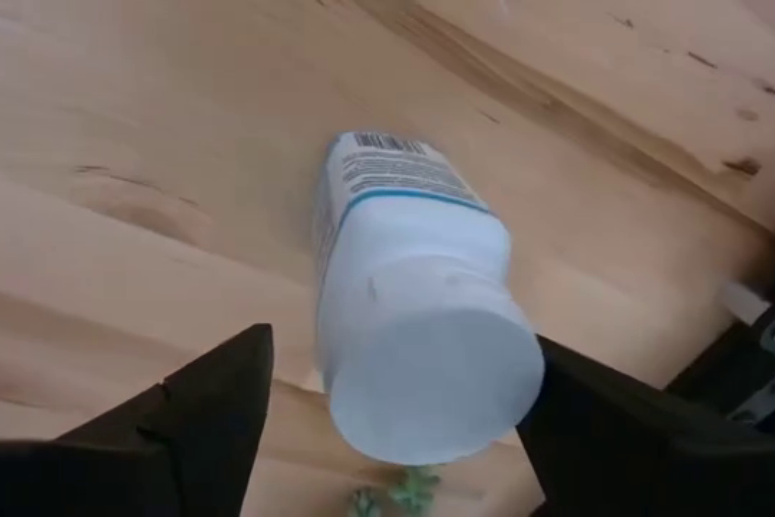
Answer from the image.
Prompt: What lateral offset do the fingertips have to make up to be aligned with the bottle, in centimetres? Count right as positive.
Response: 0.3

